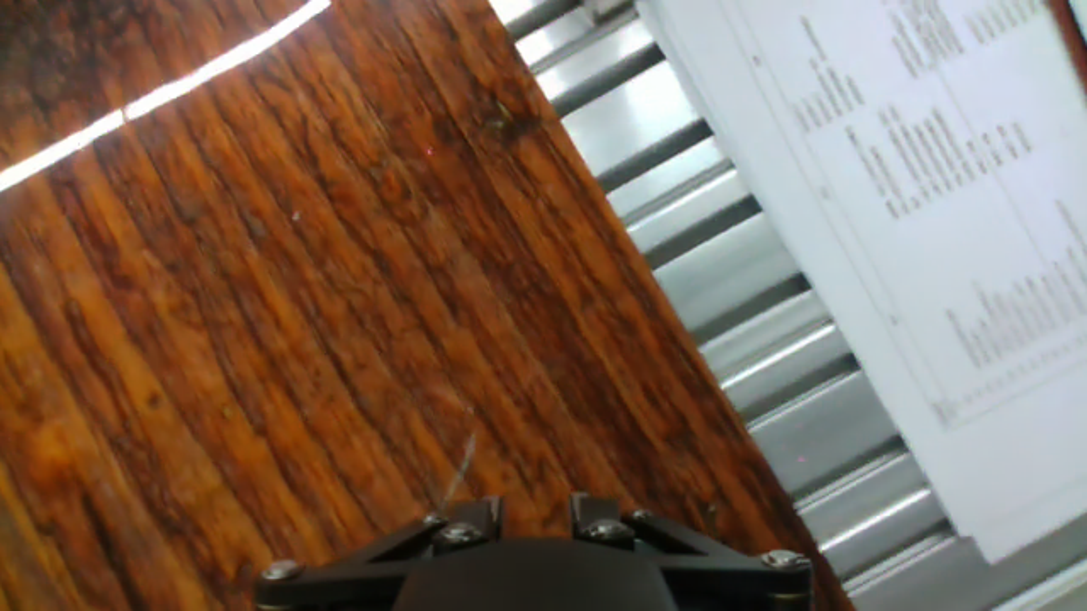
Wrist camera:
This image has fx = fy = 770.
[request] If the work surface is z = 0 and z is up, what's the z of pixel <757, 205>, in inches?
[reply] Approx. 0.0 in.
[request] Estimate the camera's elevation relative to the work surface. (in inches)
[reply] Approx. 13.1 in.
